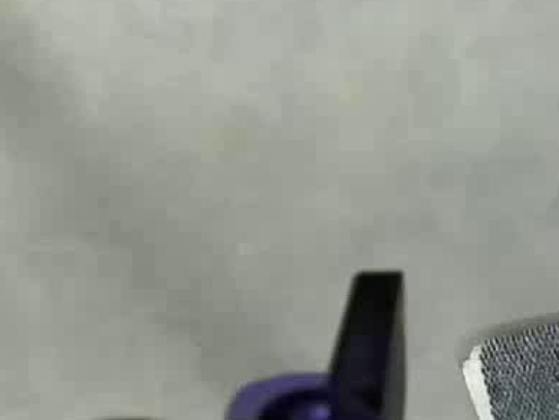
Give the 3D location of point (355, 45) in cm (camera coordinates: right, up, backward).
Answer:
(4.1, 8.8, -56.5)

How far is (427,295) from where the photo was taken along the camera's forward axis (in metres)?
0.601

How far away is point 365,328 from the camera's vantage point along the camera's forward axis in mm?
136

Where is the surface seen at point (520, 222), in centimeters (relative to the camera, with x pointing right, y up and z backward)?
(13.1, -0.7, -56.4)

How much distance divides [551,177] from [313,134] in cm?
13.4

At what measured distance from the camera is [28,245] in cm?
69.3

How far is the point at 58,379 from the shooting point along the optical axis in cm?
72.5

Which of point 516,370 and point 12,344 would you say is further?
point 12,344

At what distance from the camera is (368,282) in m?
0.149

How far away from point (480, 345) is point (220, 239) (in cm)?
16.5

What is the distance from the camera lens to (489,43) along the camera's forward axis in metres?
0.536

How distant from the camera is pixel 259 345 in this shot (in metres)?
0.657

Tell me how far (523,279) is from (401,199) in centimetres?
8.2

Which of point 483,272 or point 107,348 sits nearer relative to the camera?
point 483,272

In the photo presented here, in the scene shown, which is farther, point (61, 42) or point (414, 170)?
point (61, 42)

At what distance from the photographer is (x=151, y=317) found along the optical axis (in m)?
0.679

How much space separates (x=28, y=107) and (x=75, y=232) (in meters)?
0.079

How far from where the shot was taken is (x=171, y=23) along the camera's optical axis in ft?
1.973

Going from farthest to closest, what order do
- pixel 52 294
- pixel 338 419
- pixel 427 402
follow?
pixel 52 294 → pixel 427 402 → pixel 338 419

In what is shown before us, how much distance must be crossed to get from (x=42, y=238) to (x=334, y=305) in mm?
186

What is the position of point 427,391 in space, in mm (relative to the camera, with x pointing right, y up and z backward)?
(88, -108, -624)

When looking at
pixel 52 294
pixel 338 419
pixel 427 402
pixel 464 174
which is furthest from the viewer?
pixel 52 294
